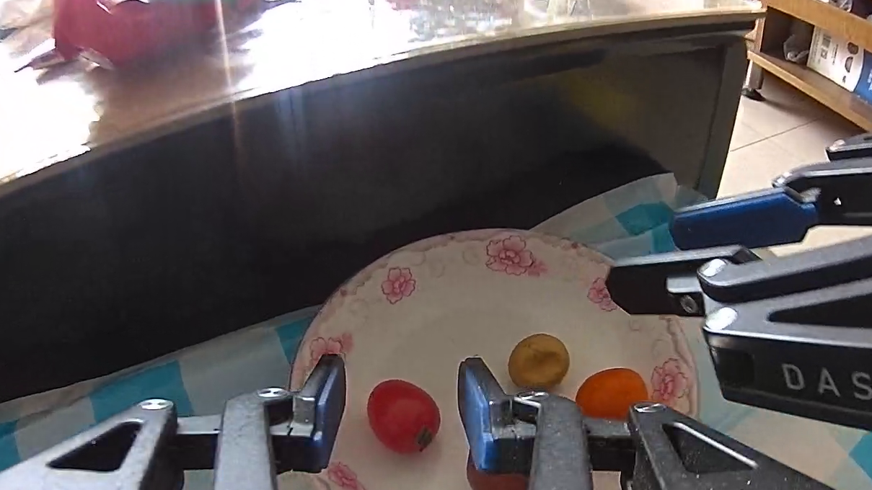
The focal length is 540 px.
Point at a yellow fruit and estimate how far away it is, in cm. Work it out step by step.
Position in the image: (536, 359)
Edges: (508, 362), (570, 362)
Span in the image = 570 - 508 = 62 px
True span: about 2.8 cm
Distance = focal length * true span / span in the image = 540 * 2.8 / 62 = 24.4 cm
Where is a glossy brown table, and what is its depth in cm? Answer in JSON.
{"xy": [469, 26], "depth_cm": 23.6}
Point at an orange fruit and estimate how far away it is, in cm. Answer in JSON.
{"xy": [611, 390], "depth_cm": 20.0}
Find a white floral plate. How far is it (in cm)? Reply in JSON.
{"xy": [446, 277], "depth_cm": 27.9}
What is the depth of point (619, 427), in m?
0.096
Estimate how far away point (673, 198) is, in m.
0.337
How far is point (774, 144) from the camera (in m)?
0.891
